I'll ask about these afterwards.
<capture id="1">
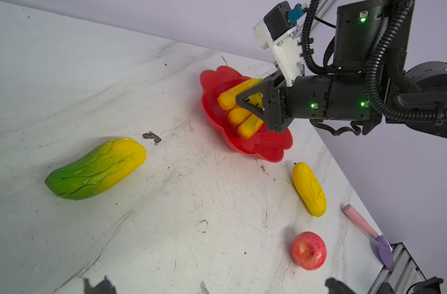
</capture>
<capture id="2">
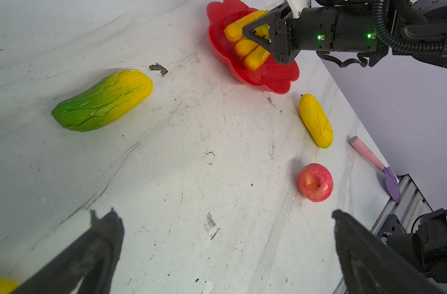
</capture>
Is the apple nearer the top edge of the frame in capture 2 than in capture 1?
yes
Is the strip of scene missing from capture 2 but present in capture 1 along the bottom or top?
top
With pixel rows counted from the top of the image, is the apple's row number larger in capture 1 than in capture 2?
yes
